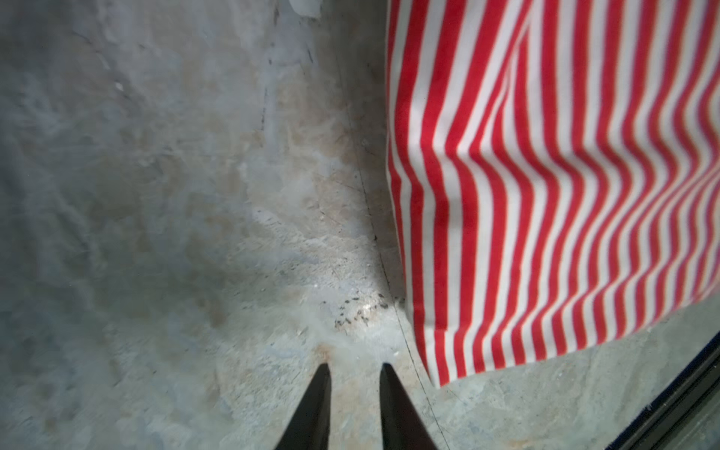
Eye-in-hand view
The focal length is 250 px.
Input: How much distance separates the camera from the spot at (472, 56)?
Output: Maybe 8.4 centimetres.
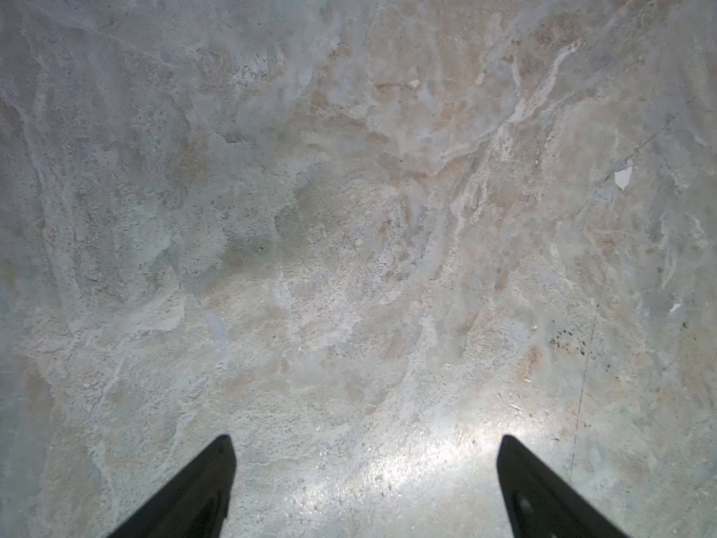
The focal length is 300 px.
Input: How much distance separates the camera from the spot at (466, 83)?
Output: Maybe 23.8 centimetres.
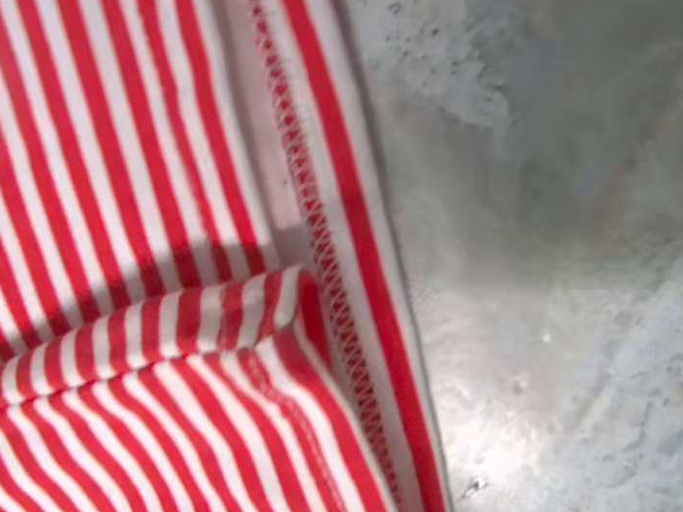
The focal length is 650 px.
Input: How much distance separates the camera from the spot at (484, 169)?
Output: Maybe 12.9 centimetres.
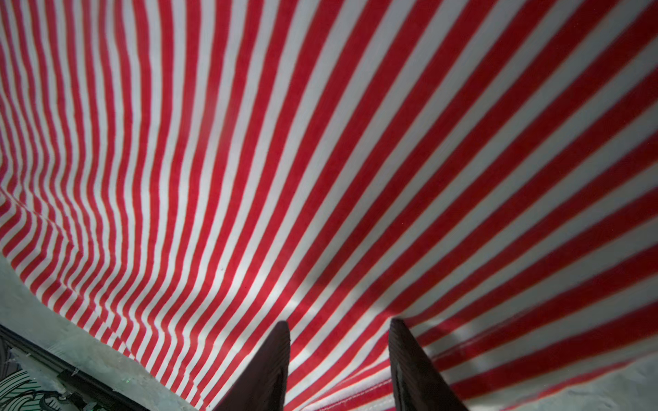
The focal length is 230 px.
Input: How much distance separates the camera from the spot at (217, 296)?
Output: Maybe 13.4 centimetres.
